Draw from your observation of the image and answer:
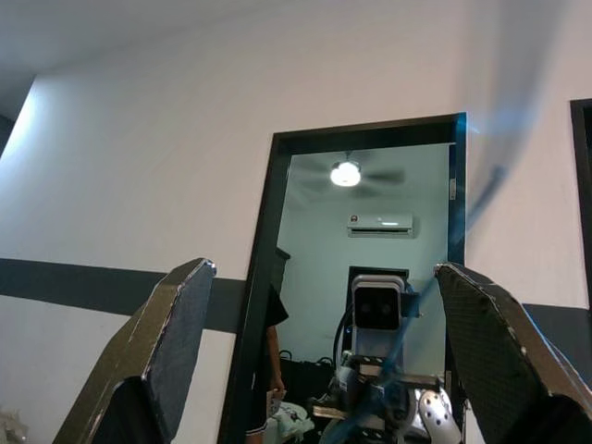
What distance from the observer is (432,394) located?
29.1 centimetres

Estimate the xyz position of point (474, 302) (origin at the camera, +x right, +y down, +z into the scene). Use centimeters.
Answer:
(4.1, 1.9, 8.8)

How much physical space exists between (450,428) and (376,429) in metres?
0.071

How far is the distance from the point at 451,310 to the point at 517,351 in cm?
3.2

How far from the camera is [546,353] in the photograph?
0.070 metres

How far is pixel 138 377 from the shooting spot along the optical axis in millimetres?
65

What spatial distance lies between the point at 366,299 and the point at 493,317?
23.0 cm

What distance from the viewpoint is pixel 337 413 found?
0.888ft

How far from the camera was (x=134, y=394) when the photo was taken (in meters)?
0.065

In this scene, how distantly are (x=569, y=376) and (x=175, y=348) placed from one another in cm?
7.4

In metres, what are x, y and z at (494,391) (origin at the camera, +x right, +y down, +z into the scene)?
(0.041, 0.036, 0.078)

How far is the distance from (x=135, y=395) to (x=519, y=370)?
0.231 feet

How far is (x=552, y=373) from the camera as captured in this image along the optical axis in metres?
0.066

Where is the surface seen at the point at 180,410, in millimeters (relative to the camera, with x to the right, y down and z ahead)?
(-27, 43, 84)

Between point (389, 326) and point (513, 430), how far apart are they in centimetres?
23.4

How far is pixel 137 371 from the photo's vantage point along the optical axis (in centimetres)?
6.5

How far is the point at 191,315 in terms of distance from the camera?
0.089 meters

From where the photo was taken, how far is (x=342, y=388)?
277 millimetres
